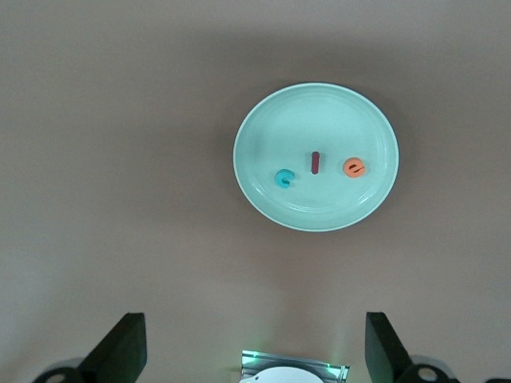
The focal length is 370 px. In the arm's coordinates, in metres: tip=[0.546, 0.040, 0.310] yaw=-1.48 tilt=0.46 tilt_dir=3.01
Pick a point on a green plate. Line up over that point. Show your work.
Green plate: at (306, 118)
Going straight down, the gripper lands at: (298, 98)
Gap right in the picture ≈ 0.010 m
Gap up in the picture ≈ -0.026 m
Picture right, in the arm's axes = (cos(yaw), sin(yaw)) = (cos(-1.48), sin(-1.48)) = (0.091, -0.996)
Picture up, in the arm's axes = (-sin(yaw), cos(yaw)) = (0.996, 0.091)
Move = gap right * picture right + gap up * picture up = 0.010 * (0.091, -0.996) + (-0.026) * (0.996, 0.091) = (-0.025, -0.012) m
Goal = tip + move = (0.546, 0.040) + (-0.025, -0.012) = (0.521, 0.028) m
Length of the move = sqrt((-0.025)^2 + (-0.012)^2) = 0.028 m
Lined up before the move (within 0.02 m)? 0.028 >= 0.02, so no
